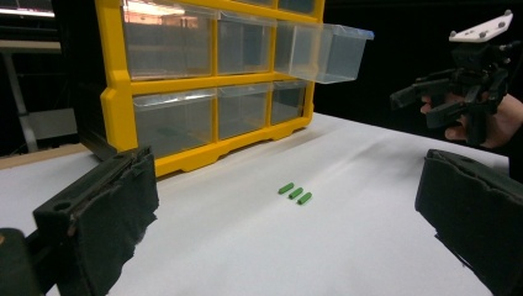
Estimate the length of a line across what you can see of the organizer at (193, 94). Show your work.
Actual span ~ 40.2 cm
Edges: (74, 88), (313, 88)
Span in the image = 313 - 74 = 239 px
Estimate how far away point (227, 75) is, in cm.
37.9
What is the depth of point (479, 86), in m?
0.340
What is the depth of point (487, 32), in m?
0.332
